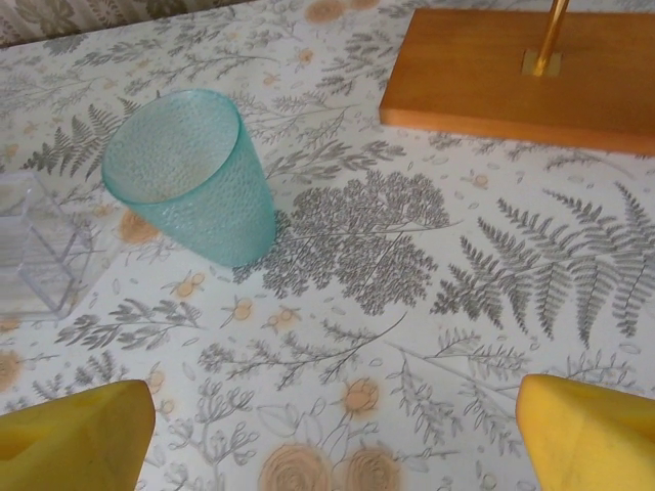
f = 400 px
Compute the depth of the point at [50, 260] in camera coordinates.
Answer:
About 31.0 cm.
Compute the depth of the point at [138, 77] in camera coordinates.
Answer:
About 40.3 cm.
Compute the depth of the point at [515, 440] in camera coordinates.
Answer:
About 19.9 cm.
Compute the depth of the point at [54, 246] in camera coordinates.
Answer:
About 31.7 cm.
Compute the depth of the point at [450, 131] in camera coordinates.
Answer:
About 29.2 cm.
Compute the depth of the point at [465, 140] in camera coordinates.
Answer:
About 29.0 cm.
